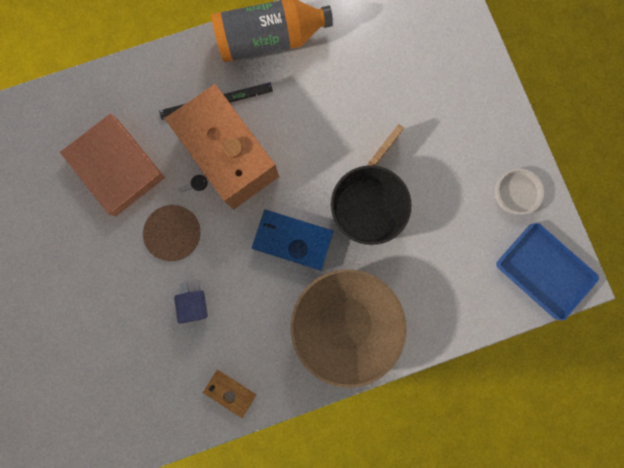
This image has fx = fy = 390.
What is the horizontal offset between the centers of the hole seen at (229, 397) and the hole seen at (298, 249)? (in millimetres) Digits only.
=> 240
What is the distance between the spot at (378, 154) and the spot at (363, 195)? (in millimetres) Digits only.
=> 68
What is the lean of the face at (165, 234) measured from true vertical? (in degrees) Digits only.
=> 90
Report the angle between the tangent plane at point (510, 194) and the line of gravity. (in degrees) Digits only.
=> 90
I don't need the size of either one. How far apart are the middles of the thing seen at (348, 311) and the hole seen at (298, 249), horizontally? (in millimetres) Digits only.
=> 134
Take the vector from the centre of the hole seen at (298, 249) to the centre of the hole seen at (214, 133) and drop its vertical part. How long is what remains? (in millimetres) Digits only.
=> 202
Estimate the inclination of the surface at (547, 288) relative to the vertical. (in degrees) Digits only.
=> 90
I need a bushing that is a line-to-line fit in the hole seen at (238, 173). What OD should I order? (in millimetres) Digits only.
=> 11
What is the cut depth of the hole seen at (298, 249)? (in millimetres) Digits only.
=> 13
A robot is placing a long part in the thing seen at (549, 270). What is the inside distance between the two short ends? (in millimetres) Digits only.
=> 124
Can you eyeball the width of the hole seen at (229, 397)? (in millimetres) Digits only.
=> 18
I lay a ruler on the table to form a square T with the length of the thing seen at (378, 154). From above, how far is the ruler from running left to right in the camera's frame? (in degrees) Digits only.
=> 38
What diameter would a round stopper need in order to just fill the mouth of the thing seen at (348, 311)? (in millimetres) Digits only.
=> 155
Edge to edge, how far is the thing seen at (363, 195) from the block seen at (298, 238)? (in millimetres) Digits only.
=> 8
